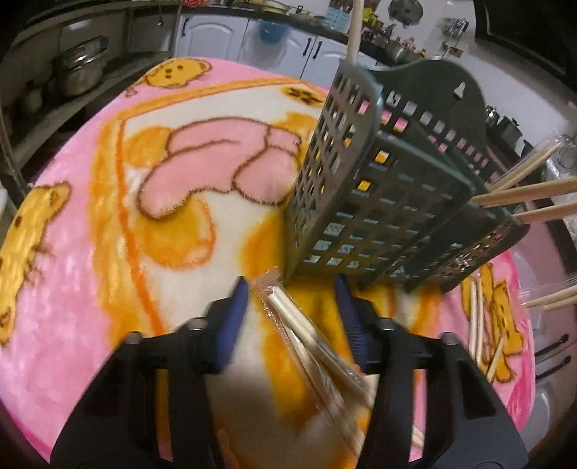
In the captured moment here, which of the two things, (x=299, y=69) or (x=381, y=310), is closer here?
(x=381, y=310)

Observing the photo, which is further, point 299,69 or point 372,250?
point 299,69

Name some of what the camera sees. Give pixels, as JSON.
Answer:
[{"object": "dark green mesh utensil holder", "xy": [382, 187]}]

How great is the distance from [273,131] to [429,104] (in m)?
0.178

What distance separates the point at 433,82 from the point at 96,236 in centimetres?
25.0

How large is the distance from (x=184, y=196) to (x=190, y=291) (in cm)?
7.4

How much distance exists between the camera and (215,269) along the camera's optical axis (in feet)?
0.431

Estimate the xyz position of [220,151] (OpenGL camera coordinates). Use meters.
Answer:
(-0.064, 0.075, -0.197)

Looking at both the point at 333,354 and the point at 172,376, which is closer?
the point at 172,376

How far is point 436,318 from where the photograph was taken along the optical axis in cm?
15.9

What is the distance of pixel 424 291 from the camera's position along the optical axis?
6.74 inches

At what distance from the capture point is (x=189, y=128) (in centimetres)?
20.6

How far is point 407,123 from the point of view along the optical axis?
0.122 m

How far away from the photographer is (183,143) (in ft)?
0.623

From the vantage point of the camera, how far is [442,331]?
152 mm

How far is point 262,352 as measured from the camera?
11.1 cm

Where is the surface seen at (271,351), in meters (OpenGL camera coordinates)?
(-0.009, -0.069, -0.112)

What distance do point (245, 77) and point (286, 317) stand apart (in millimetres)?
421
